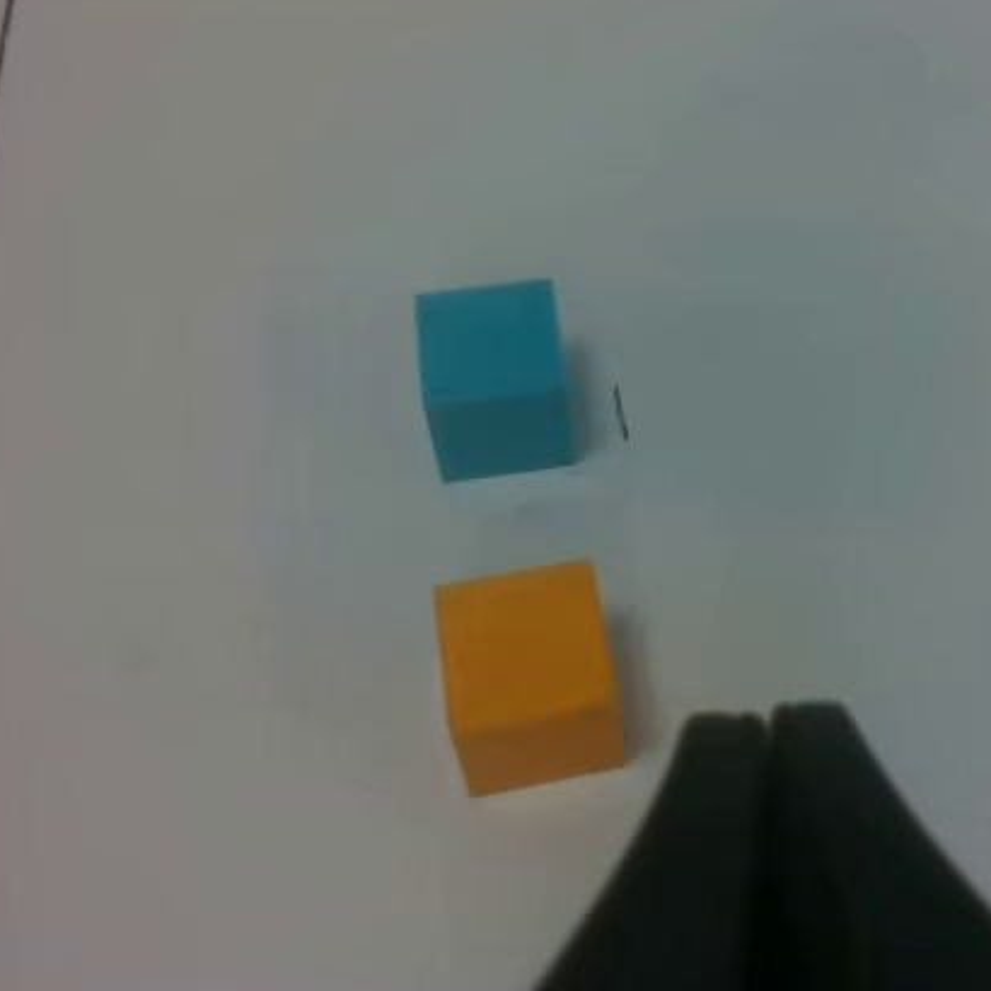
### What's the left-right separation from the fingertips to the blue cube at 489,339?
It comes to 62mm to the left.

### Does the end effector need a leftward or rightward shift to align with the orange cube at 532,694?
Left, no doubt.

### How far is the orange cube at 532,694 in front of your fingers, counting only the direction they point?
197mm along the approach axis.

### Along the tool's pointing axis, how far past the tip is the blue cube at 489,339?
290mm or so.

